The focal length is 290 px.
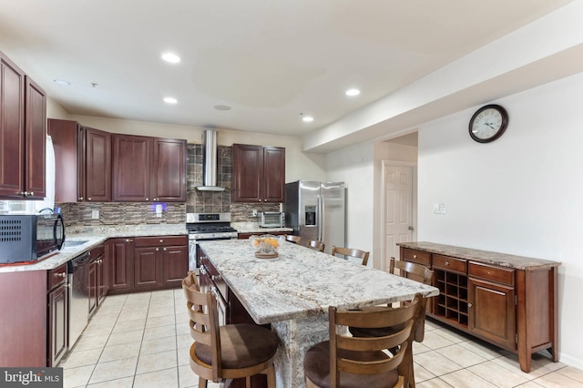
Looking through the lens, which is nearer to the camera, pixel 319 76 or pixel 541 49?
pixel 541 49

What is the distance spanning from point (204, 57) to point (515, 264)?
331 cm

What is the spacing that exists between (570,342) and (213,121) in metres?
5.13

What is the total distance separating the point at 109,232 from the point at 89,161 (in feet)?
3.59

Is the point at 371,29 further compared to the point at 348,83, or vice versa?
the point at 348,83

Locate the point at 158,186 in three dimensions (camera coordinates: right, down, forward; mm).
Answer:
(-2171, -127, 4719)

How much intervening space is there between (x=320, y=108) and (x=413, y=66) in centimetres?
157

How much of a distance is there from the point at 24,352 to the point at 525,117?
4.71 metres

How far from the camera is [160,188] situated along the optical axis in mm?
4730

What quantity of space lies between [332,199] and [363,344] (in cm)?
433

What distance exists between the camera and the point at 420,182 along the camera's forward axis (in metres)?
3.99

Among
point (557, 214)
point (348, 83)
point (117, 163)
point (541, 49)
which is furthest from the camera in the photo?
point (117, 163)

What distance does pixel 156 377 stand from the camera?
226cm

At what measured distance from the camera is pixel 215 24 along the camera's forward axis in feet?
7.31

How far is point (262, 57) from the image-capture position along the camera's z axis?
2754 millimetres

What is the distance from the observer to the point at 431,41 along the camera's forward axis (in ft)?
7.98

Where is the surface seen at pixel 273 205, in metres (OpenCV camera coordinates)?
(-0.36, 0.23, 5.85)

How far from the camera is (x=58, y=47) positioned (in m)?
2.56

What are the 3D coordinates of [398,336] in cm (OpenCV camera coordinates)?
(45, 60, 120)

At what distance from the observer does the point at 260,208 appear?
5742 millimetres

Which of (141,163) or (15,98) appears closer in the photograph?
(15,98)

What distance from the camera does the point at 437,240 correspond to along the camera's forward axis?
3691 millimetres

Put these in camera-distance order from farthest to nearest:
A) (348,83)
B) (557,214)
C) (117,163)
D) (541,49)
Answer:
(117,163) > (348,83) > (557,214) > (541,49)
